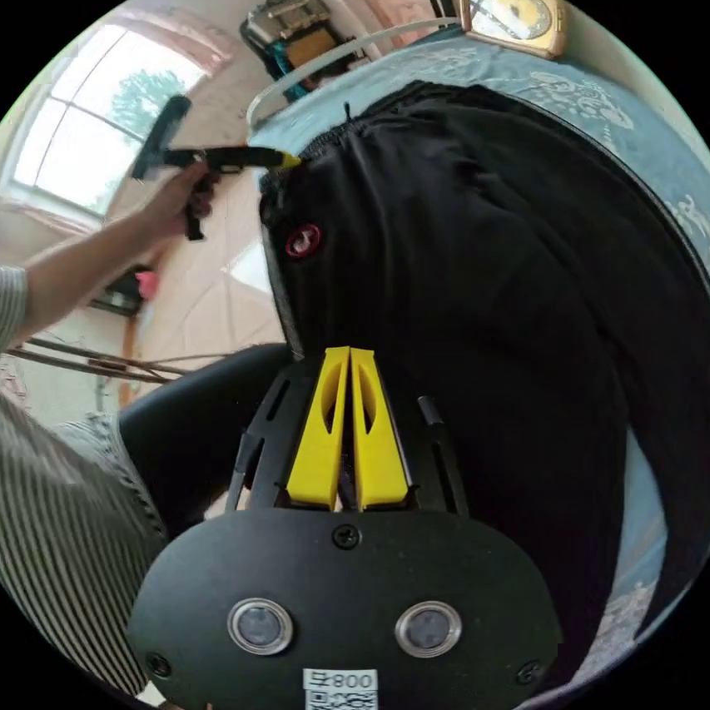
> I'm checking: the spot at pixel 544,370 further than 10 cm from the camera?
yes
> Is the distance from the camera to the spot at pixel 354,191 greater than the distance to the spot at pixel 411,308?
yes
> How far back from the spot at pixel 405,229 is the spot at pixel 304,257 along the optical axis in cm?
4.0
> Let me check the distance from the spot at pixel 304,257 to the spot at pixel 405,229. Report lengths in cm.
10.9
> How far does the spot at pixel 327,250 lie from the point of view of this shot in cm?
22.5
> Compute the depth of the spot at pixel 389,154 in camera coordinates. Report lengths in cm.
21.9
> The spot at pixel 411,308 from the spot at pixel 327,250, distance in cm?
11.0
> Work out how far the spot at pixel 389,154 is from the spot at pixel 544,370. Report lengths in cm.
28.0
